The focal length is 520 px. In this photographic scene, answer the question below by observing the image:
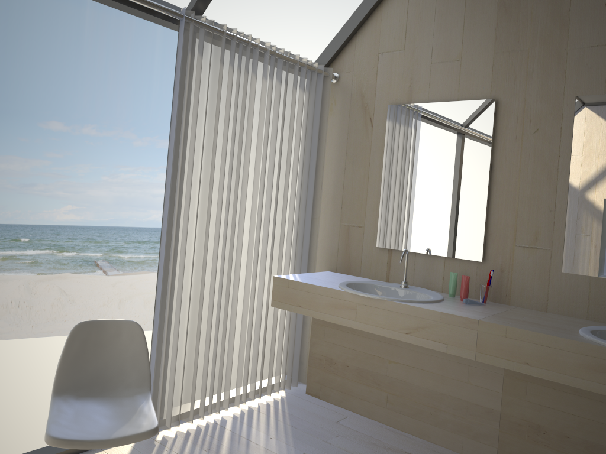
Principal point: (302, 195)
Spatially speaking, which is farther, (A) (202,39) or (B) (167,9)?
(A) (202,39)

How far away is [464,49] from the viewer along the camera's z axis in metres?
2.93

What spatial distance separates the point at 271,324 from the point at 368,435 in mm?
828

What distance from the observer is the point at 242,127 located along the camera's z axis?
9.34 feet

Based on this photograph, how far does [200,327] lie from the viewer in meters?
2.70

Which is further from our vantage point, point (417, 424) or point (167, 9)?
point (417, 424)

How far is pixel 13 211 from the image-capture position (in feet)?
37.0

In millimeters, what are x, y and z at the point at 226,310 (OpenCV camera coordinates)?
(-415, 624, 2839)

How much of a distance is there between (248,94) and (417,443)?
208 cm

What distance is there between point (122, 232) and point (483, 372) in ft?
36.8

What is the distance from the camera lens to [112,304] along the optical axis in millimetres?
12484

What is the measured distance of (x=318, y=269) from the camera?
11.4ft

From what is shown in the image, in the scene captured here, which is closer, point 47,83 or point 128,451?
point 128,451

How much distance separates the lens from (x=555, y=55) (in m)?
2.63

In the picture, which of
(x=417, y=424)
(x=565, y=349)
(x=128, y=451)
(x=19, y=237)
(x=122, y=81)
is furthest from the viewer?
(x=122, y=81)

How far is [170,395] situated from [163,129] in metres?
11.0

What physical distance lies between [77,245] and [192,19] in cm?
1074

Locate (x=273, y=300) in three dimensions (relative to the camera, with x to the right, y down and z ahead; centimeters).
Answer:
(-17, 60, 301)

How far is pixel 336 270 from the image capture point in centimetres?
340

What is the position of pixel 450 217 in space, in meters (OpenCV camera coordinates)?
(0.82, 0.12, 2.90)

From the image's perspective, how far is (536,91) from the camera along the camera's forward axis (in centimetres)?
267

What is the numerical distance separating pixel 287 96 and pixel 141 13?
100 cm

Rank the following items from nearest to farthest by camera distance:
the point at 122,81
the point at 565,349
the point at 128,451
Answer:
the point at 565,349 < the point at 128,451 < the point at 122,81
